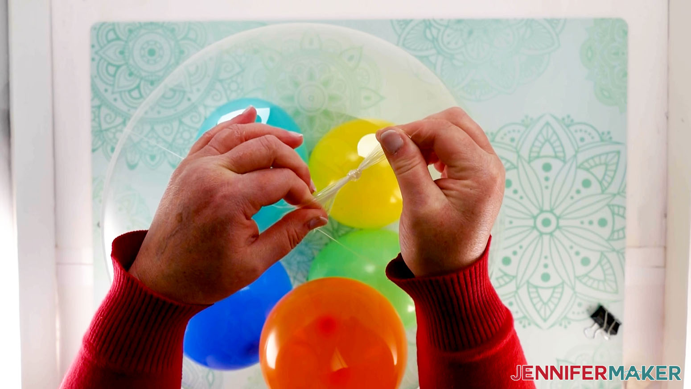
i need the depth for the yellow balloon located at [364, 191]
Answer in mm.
~614mm

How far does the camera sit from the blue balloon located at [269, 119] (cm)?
~62.2cm

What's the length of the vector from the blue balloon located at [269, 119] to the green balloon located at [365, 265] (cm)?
~17.3cm

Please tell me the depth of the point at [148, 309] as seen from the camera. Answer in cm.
~57.7cm

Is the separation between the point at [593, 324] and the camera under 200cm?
yes

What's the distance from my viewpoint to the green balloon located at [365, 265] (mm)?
~627mm

